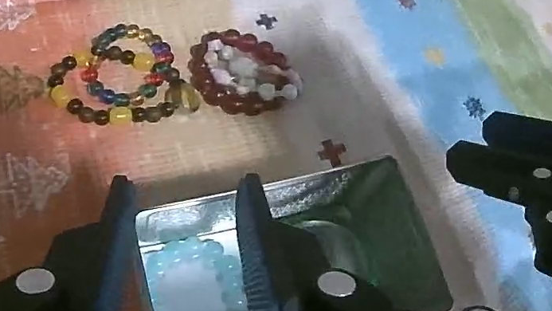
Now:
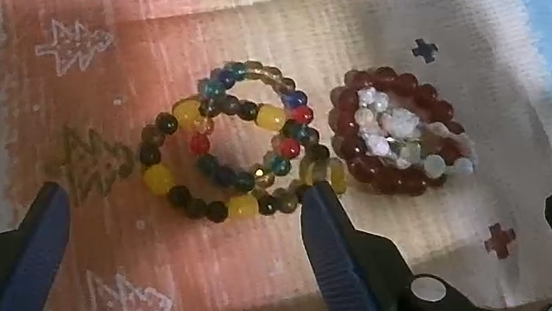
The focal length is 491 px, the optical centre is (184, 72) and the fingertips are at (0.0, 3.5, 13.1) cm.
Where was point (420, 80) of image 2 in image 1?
[260, 38]
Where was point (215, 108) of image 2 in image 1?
[103, 55]
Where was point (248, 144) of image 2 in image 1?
[127, 79]
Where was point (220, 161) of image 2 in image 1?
[105, 86]
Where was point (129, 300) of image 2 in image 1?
[36, 174]
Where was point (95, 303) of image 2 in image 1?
[11, 176]
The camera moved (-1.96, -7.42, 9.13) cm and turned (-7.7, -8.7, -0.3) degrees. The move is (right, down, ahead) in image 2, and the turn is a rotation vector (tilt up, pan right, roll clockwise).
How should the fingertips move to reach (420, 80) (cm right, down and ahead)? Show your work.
Same point in image 1: (260, 38)
Lens distortion: significant, but it mostly cancels in the depth
With the camera's turn undone = (260, 38) rotated by (7.7, 8.7, 0.3) degrees = (342, -31)
Shift in y = -31 - 80 = -111 px
Pixels from centre = -31 - 72 = -103 px
Depth = (focal length · move down - pixels from centre · move ahead) / shift = (491 · (-7.42) - (-103) · 9.13) / (-111) = (-3643.22 - (-940.39)) / (-111) = -2702.83 / (-111) = 24.3 cm
Right of the camera ≈ 12.8 cm
Down from the camera ≈ 0.5 cm
Offset = (right, down, depth) - fingertips = (12.8, 0.5, 24.3) - (0.0, 3.5, 13.1) = (12.8, -3.0, 11.2) cm
If I closed now, would that point be between the fingertips? no
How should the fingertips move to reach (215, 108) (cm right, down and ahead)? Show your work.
Same point in image 1: (103, 55)
Lens distortion: small
With the camera's turn undone = (103, 55) rotated by (7.7, 8.7, 0.3) degrees = (178, -11)
Shift in y = -11 - 108 = -119 px
Pixels from centre = -11 - 72 = -83 px
Depth = (focal length · move down - pixels from centre · move ahead) / shift = (491 · (-7.42) - (-83) · 9.13) / (-119) = (-3643.22 - (-757.79)) / (-119) = -2885.43 / (-119) = 24.2 cm
Right of the camera = (x - centre x) · depth / focal length = (215 - 184) · 24.2 / 491 = 1.5 cm
Down from the camera = (y - centre y) · depth / focal length = (108 - 72) · 24.2 / 491 = 1.8 cm
Offset = (right, down, depth) - fingertips = (1.5, 1.8, 24.2) - (0.0, 3.5, 13.1) = (1.5, -1.7, 11.1) cm
If I closed now, would that point be between the fingertips? no
